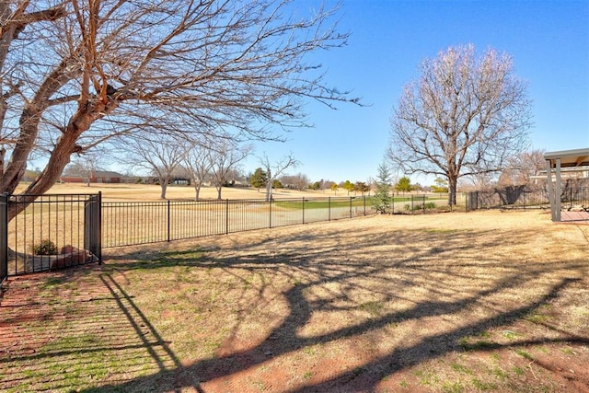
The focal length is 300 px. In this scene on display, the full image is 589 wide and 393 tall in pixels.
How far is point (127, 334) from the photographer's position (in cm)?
336

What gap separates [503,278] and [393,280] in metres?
1.74

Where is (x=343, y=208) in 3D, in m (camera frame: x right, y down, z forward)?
(4.21, 1.02, 25.61)

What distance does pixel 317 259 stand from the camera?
672 cm

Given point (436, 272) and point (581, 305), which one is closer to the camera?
point (581, 305)

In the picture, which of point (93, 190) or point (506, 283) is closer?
point (506, 283)

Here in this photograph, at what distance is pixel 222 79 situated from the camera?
13.6 ft

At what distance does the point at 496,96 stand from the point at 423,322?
20.5 m

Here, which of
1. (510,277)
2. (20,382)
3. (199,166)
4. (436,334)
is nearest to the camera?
(20,382)

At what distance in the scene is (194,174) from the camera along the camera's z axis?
3675cm

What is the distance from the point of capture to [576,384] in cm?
230

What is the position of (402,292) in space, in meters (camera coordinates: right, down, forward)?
(1.61, 1.42, 4.45)

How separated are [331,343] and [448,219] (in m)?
13.2

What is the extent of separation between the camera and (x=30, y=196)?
5668mm

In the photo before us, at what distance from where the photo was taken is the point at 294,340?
3211mm

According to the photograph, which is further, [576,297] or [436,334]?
[576,297]

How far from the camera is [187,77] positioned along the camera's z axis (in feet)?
13.7

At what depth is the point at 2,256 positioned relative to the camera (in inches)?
187

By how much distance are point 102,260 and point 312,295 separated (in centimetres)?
515

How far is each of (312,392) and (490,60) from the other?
23045 mm

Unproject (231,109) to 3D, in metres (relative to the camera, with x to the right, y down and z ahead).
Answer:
(-0.98, -1.34, 4.64)

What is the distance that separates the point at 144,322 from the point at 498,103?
22552 mm

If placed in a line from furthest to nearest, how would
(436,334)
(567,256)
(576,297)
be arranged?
(567,256) → (576,297) → (436,334)
